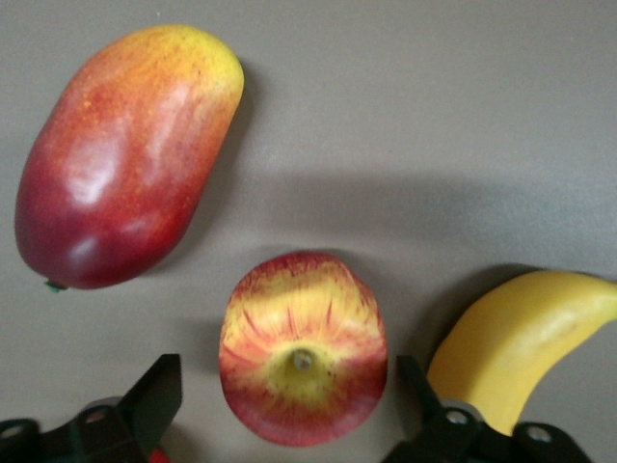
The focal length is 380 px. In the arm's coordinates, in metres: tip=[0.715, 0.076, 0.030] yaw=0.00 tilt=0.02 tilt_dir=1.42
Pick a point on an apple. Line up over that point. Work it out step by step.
Apple: at (302, 361)
Where the gripper would land: (288, 376)
Error right in the image ~ 0.008 m
Error up in the image ~ 0.018 m
Image right, in the arm's axes = (cos(yaw), sin(yaw)) = (cos(0.00), sin(0.00)) = (1.000, 0.000)
Image up, in the arm's axes = (-sin(yaw), cos(yaw)) = (0.000, 1.000)
Move = error right * image right + error up * image up = 0.008 * (1.000, 0.000) + 0.018 * (0.000, 1.000) = (0.008, 0.018) m
Target = tip + move = (0.715, 0.076) + (0.008, 0.018) = (0.723, 0.094) m
Length of the move = sqrt(0.008**2 + 0.018**2) = 0.01970 m
Lined up already (within 0.02 m)? 0.01970 < 0.02, so yes
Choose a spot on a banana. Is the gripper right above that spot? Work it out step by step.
Banana: at (521, 342)
Where the gripper would land: (288, 376)
Error right in the image ~ 0.101 m
Error up in the image ~ 0.014 m
Image right, in the arm's axes = (cos(yaw), sin(yaw)) = (cos(0.00), sin(0.00)) = (1.000, 0.000)
Image up, in the arm's axes = (-sin(yaw), cos(yaw)) = (0.000, 1.000)
Move = error right * image right + error up * image up = 0.101 * (1.000, 0.000) + 0.014 * (0.000, 1.000) = (0.101, 0.014) m
Target = tip + move = (0.715, 0.076) + (0.101, 0.014) = (0.816, 0.090) m
Length of the move = sqrt(0.101**2 + 0.014**2) = 0.102 m
Lined up (within 0.02 m)? 0.102 >= 0.02, so no
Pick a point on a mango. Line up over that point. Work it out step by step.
Mango: at (121, 154)
Where the gripper would land: (288, 376)
Error right in the image ~ -0.055 m
Error up in the image ~ 0.094 m
Image right, in the arm's axes = (cos(yaw), sin(yaw)) = (cos(0.00), sin(0.00)) = (1.000, 0.000)
Image up, in the arm's axes = (-sin(yaw), cos(yaw)) = (0.000, 1.000)
Move = error right * image right + error up * image up = -0.055 * (1.000, 0.000) + 0.094 * (0.000, 1.000) = (-0.055, 0.094) m
Target = tip + move = (0.715, 0.076) + (-0.055, 0.094) = (0.660, 0.170) m
Length of the move = sqrt((-0.055)**2 + 0.094**2) = 0.109 m
Lined up already (within 0.02 m)? 0.109 >= 0.02, so no
